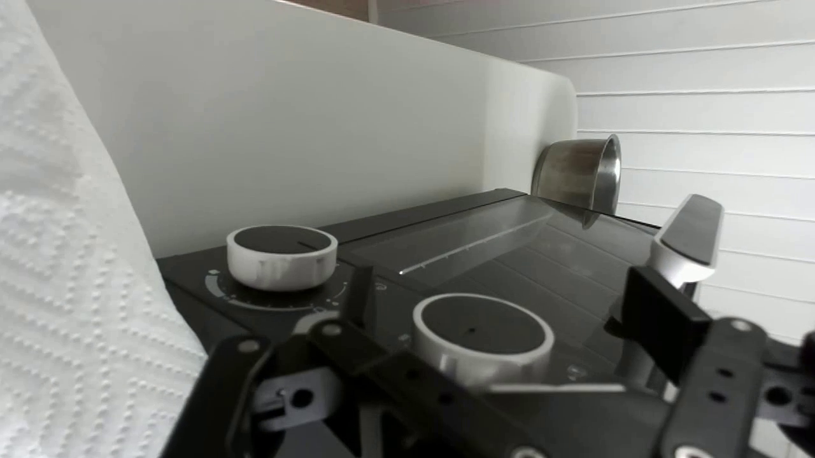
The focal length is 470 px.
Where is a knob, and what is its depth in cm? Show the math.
Position in the image: (281, 256)
Edges: (227, 258), (335, 258)
Size in pixels = 335 - 227 = 108 px
True size ~ 4.1 cm
Depth = focal length * true size / size in pixels = 470 * 4.1 / 108 = 17.8 cm
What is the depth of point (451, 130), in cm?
41.6
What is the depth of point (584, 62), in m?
0.961
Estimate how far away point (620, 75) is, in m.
0.926
